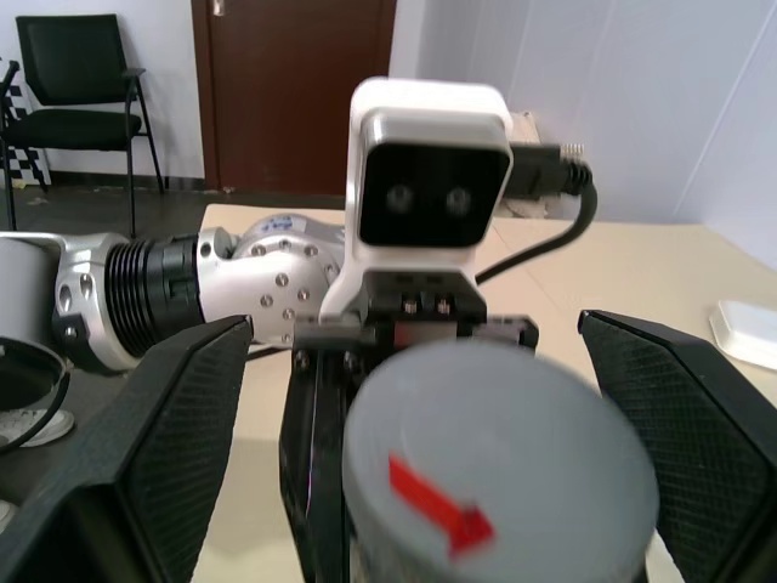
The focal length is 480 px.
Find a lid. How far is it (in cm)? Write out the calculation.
Pixel: (498, 487)
Opposite edges: (342, 460), (650, 460)
Span in the image = 650 - 342 = 308 px
Physical span ≈ 4.8 cm
Distance from the camera = focal length × physical span / span in the image = 480 × 4.8 / 308 = 7.5 cm
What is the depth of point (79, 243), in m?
0.22
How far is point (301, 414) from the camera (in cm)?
11.8
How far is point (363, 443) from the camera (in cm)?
7.3
